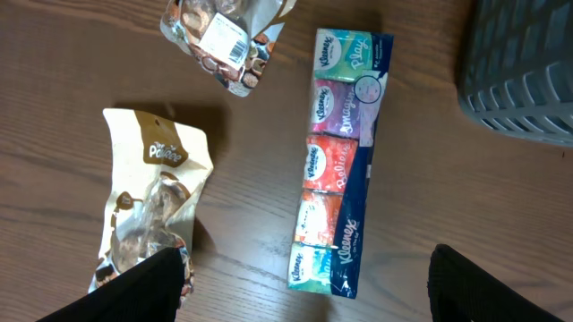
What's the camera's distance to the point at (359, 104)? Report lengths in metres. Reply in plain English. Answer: Depth: 0.277 meters.
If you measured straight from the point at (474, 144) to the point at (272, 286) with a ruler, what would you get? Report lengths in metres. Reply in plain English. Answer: That's roughly 0.292 meters.
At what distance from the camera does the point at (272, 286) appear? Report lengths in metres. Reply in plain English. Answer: The depth is 0.357 meters.
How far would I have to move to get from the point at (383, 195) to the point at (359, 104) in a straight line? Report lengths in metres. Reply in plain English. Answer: Estimated: 0.122 meters.
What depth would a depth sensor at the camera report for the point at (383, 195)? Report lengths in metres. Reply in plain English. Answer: Somewhere near 0.341 meters.
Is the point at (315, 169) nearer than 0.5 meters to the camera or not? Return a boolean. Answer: True
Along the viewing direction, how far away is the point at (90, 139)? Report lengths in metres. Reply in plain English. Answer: I'd estimate 0.366 meters.
